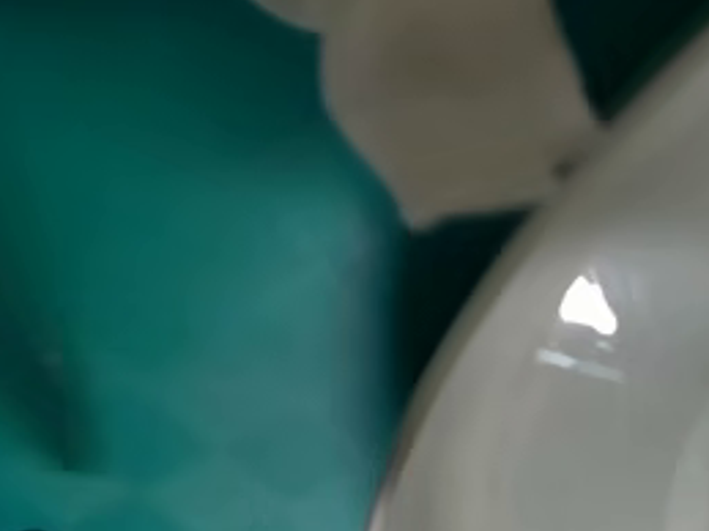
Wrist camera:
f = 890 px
Measured in 3D, the distance from the point at (212, 244) to the point at (61, 379) is 2.5cm.
Seen from the camera, the point at (494, 431) lies at a depth of 9.3cm.
In this photo, of the point at (255, 485) and the point at (255, 119), the more distant one is the point at (255, 485).
The photo places the point at (573, 47) at a depth of 7.5cm.
In camera coordinates, the point at (61, 379) has a depth of 9.9cm.
Between the point at (236, 143) and the point at (573, 47), the distance is 3.1cm.
